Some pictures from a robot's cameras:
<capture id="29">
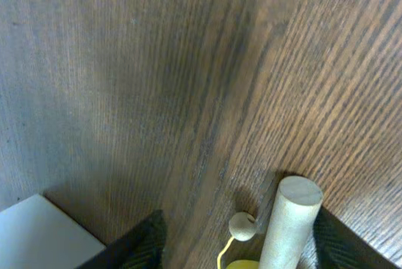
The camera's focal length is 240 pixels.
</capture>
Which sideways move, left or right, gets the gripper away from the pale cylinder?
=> left
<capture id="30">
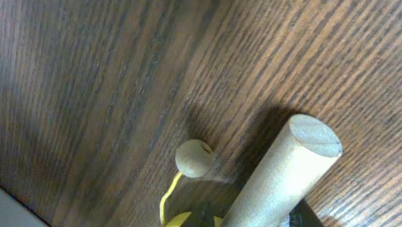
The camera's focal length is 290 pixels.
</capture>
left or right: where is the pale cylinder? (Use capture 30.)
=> right
